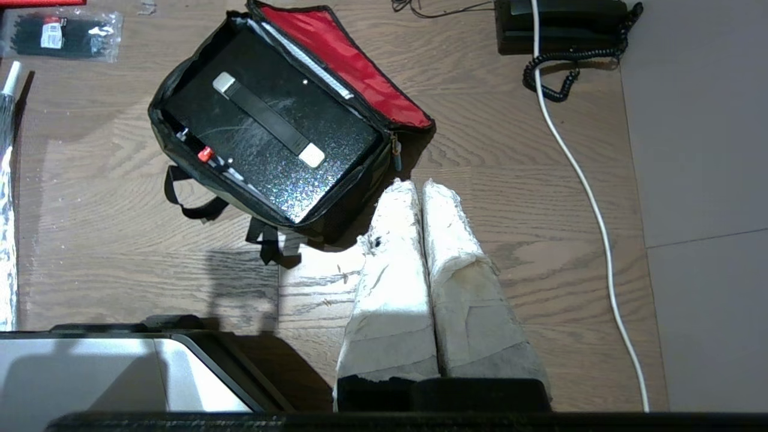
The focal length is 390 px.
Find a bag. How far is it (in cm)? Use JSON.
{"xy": [357, 187], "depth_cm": 53.2}
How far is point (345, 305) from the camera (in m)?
0.638
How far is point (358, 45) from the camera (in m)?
0.725
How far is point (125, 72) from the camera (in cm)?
72.5
